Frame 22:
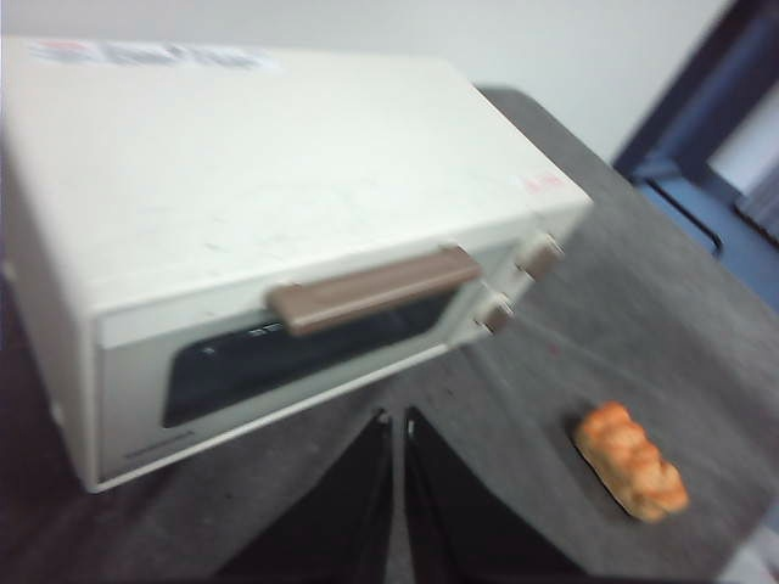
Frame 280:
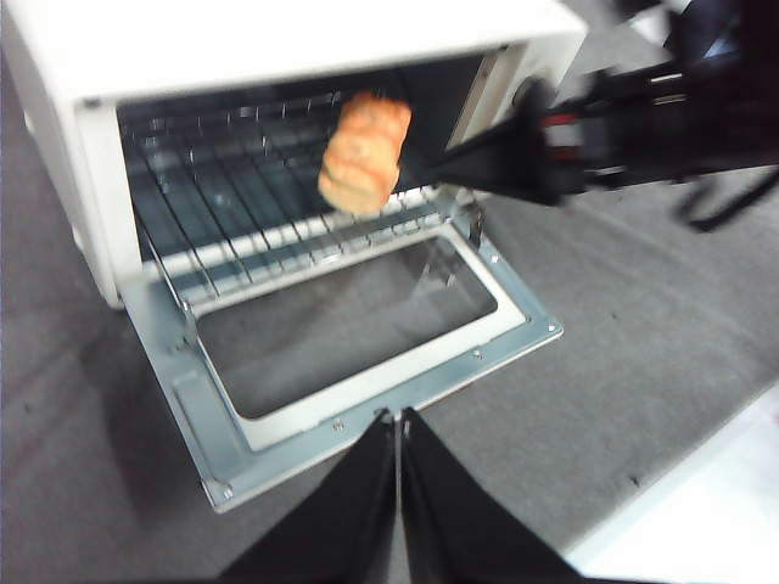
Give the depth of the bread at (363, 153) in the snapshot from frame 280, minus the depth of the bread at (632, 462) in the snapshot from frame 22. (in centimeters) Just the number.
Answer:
-9.5
